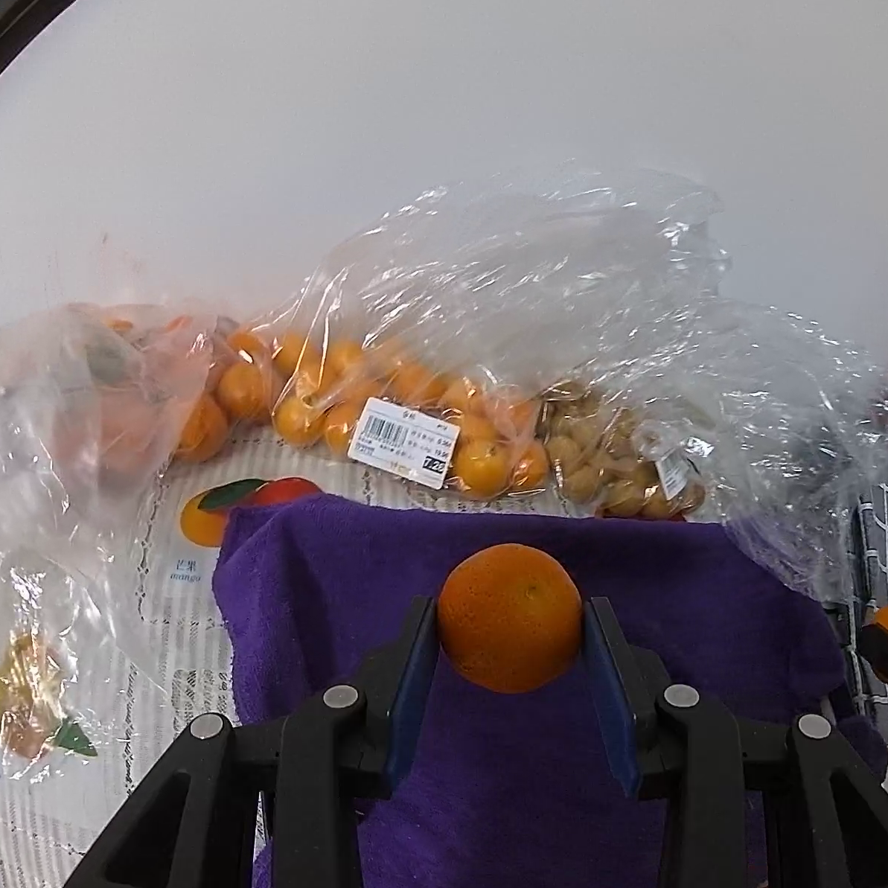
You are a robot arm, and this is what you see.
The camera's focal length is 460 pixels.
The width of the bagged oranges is 72 mm.
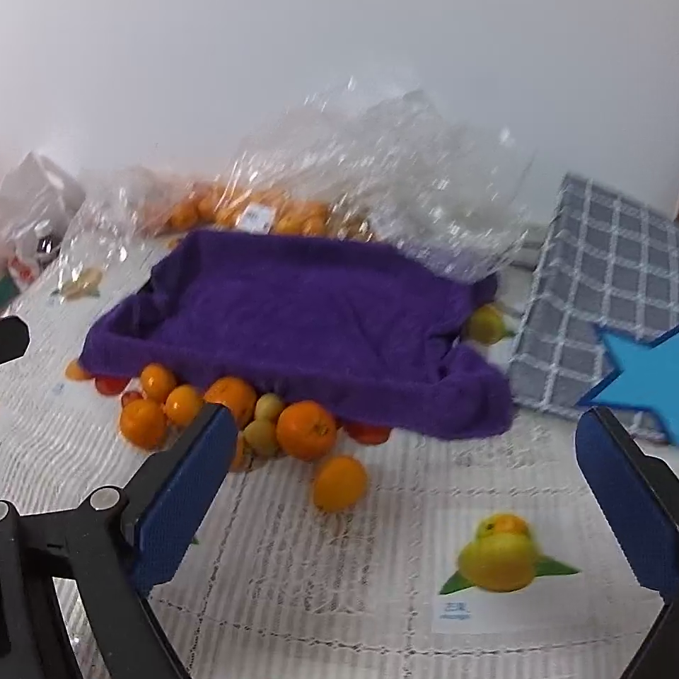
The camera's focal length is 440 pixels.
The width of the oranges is 43 mm.
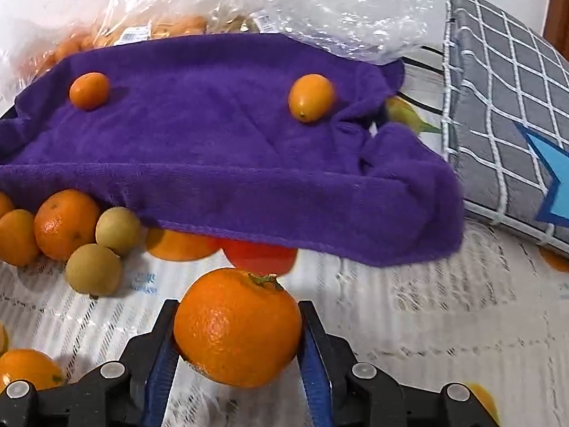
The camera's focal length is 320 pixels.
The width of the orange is 39 mm.
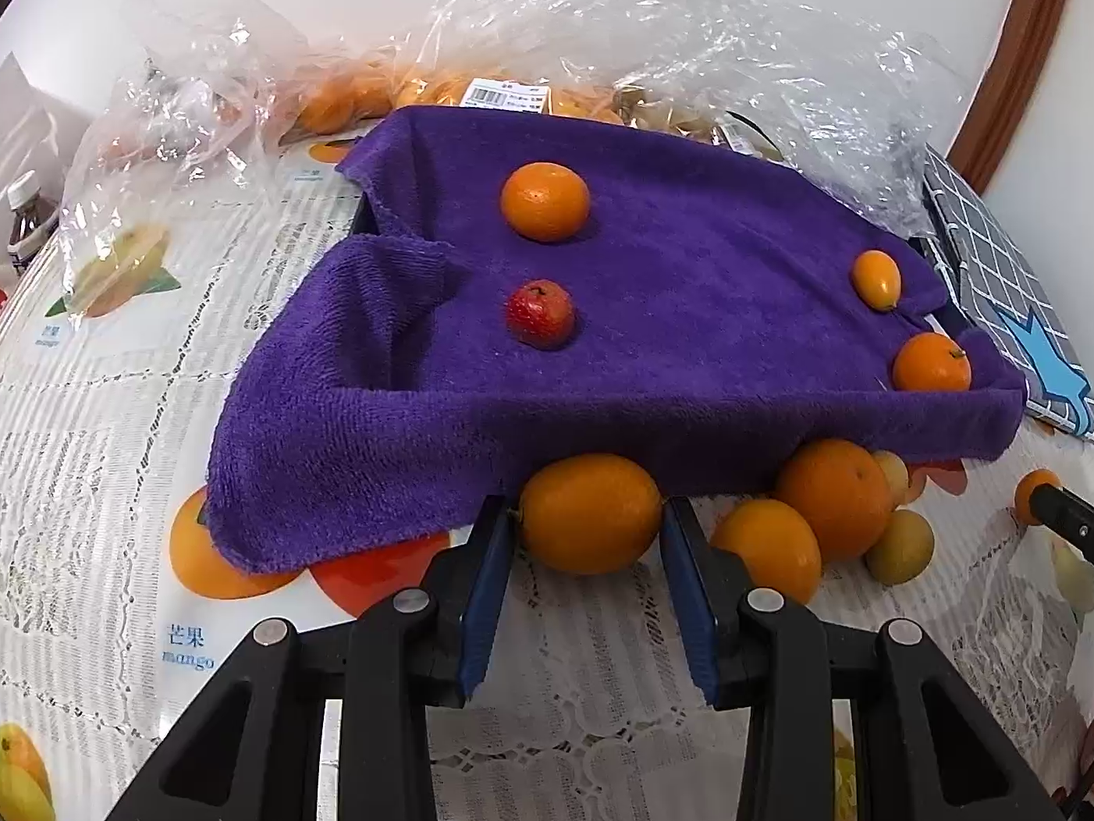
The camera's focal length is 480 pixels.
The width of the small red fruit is 24 mm.
